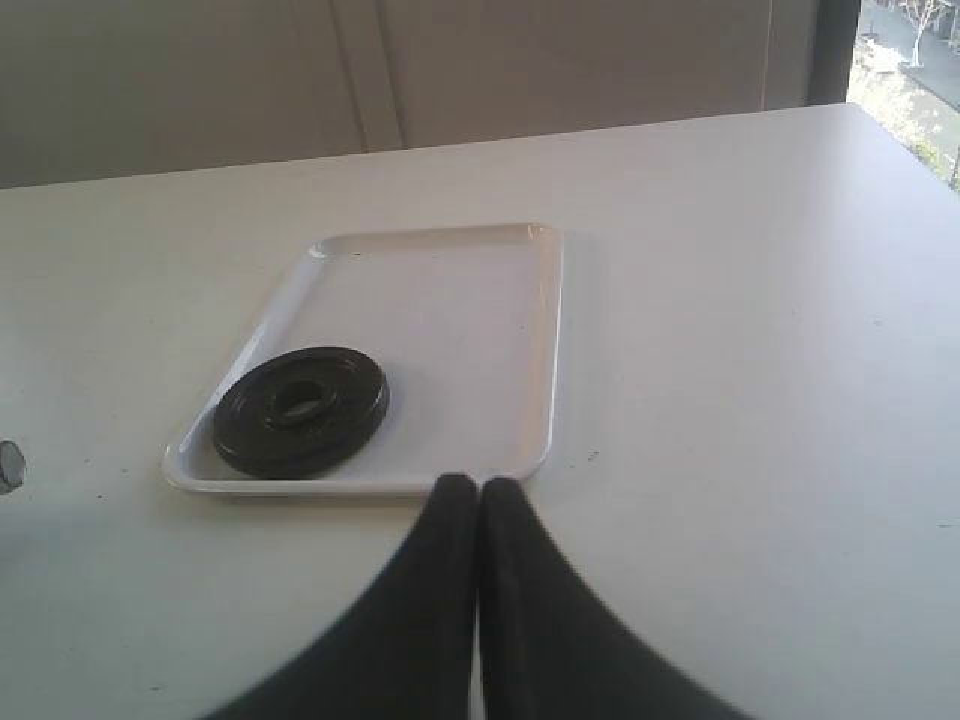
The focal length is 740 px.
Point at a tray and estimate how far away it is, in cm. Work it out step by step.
Location: (455, 308)
Edges: (233, 359), (555, 359)
Size in pixels = 555 - 233 = 322 px
Actual size ≈ 19.9 cm
Depth = focal length · actual size / size in pixels = 740 · 19.9 / 322 = 45.7 cm
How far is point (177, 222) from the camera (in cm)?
65.9
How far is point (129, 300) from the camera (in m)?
0.55
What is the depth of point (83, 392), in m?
0.46
